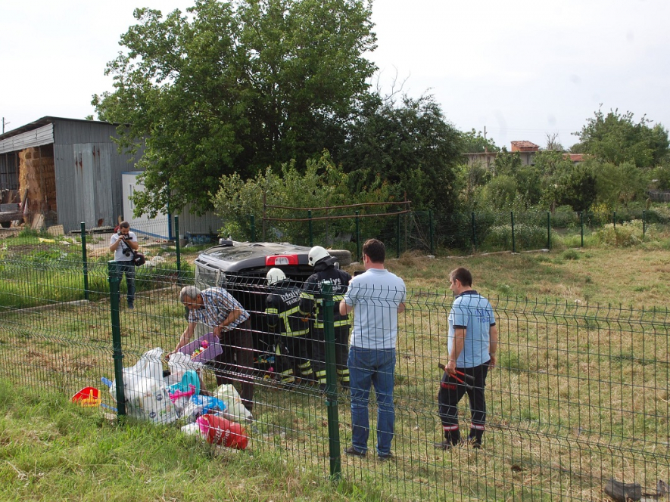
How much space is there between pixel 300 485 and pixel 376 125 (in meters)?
18.3

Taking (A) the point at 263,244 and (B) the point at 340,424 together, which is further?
(A) the point at 263,244

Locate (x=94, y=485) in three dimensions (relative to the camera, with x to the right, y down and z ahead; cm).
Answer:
(-154, 150, 396)

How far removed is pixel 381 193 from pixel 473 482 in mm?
14059

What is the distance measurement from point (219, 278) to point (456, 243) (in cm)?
1590

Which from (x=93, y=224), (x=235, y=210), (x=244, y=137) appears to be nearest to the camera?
(x=235, y=210)

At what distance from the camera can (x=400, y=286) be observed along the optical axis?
4780 mm

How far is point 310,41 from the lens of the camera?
2205 cm

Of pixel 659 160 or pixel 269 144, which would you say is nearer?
pixel 269 144

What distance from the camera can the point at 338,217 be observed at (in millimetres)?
14791

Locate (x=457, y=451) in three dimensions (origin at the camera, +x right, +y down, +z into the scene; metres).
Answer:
(0.90, 1.48, 4.59)

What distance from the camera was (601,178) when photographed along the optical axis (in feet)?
112

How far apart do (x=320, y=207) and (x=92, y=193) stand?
18.0 meters

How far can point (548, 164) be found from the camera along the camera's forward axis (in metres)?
44.7

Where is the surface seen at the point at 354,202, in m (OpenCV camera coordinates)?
(0.54, -1.31, 16.98)

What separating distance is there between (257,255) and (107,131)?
83.4ft

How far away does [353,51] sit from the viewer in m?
23.3

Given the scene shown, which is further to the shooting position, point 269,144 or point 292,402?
point 269,144

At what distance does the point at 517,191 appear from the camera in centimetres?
3603

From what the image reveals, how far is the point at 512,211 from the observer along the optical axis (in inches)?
825

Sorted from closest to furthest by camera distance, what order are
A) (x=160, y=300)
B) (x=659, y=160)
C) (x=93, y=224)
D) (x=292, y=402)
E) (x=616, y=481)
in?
(x=616, y=481) < (x=160, y=300) < (x=292, y=402) < (x=93, y=224) < (x=659, y=160)

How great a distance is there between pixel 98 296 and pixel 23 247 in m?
12.2

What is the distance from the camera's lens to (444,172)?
21.4 m
